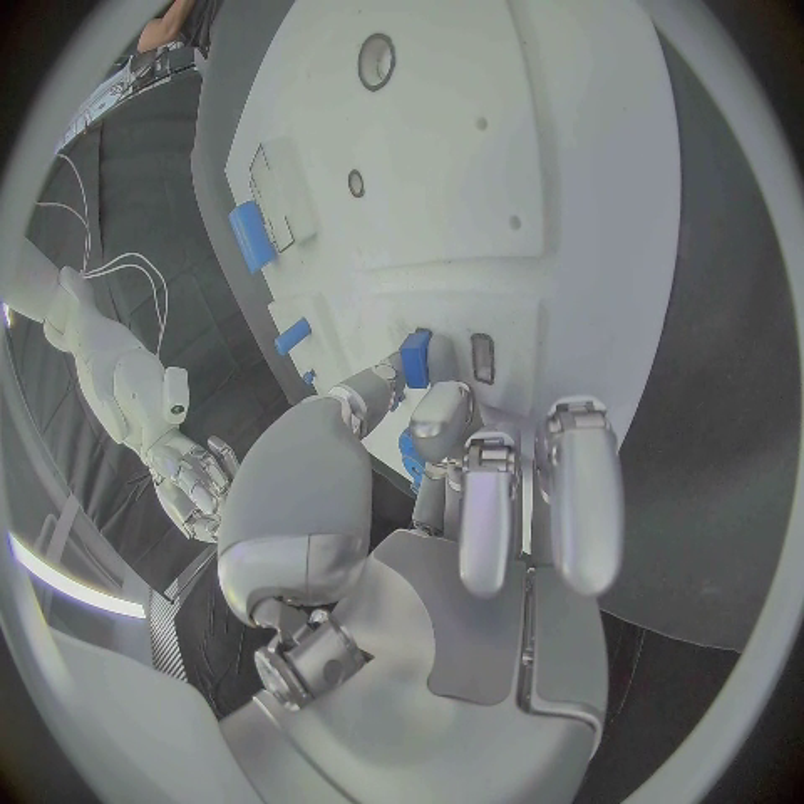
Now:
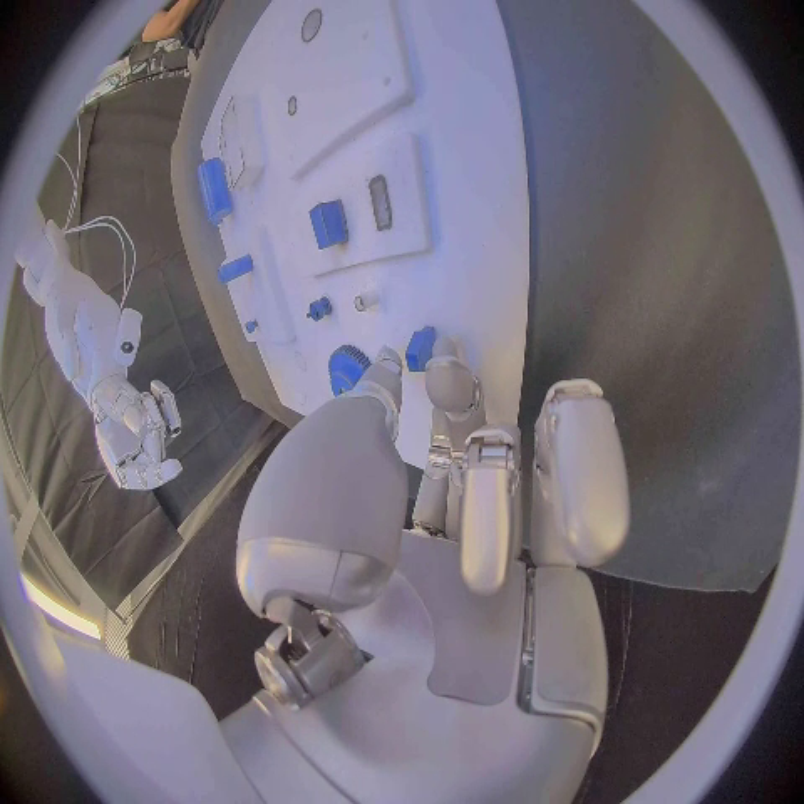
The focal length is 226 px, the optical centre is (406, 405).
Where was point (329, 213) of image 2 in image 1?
[419, 350]
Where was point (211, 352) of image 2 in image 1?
[251, 348]
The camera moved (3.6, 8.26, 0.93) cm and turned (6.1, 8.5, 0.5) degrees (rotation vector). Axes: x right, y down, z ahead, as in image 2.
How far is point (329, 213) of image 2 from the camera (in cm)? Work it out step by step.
Same point in image 1: (419, 350)
Lens distortion: too large to triangulate
Estimated depth ≈ 11.5 cm
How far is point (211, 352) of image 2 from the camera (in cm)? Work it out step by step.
Same point in image 1: (251, 348)
Lens distortion: too large to triangulate
Estimated depth ≈ 85.5 cm
